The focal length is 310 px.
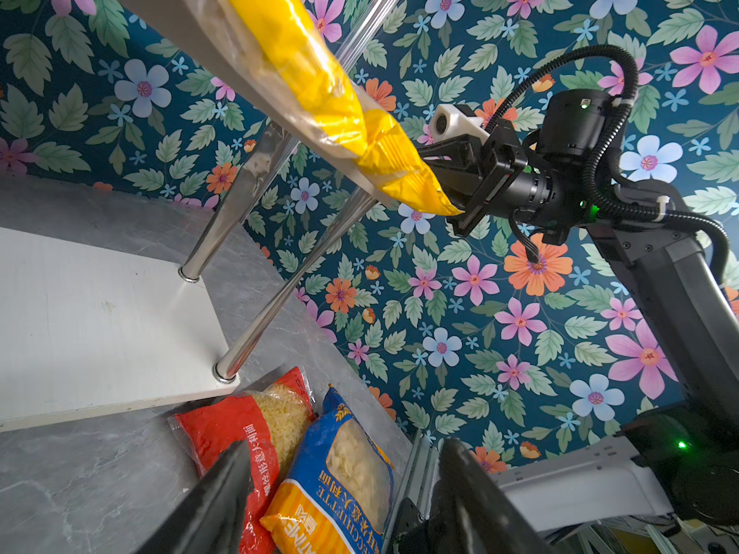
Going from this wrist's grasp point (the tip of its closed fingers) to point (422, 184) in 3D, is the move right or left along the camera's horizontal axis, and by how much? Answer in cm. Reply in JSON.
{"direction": "right", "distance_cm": 3.7}

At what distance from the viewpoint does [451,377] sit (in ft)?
2.399

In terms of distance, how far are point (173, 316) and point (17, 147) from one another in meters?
0.354

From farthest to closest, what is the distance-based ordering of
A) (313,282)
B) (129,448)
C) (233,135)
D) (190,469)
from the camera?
(313,282) → (233,135) → (190,469) → (129,448)

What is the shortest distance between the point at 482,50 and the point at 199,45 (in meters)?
0.747

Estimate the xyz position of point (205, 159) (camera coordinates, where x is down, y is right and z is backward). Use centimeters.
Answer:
(-24.9, -37.5, -68.1)

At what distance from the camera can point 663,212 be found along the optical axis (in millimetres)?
299

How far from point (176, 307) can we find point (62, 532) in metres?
0.220

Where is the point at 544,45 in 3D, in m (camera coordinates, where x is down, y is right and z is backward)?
(-0.423, 0.339, -0.634)

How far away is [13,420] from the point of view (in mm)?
203

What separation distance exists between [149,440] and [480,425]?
0.648m

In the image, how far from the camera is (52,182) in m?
0.458

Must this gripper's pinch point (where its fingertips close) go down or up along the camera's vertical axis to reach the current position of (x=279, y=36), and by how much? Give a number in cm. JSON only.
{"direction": "up", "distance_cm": 11.9}

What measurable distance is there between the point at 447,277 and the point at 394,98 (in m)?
0.410

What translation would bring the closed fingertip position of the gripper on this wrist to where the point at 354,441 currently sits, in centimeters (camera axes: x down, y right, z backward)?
(18.4, -1.7, -37.7)

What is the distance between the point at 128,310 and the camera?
1.075ft

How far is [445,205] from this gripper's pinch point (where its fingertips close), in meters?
0.170

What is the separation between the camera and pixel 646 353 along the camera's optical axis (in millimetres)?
609

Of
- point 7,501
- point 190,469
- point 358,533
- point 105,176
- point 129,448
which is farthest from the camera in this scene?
point 105,176

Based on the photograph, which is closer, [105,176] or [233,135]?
[105,176]

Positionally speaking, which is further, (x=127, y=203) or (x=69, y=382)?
(x=127, y=203)

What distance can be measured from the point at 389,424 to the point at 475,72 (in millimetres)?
734

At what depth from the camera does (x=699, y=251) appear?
0.295 metres

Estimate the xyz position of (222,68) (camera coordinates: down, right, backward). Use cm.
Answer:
(-6.3, -4.8, -9.7)

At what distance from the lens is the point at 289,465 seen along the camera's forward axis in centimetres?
38.6

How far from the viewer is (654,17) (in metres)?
0.580

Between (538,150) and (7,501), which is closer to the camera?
(7,501)
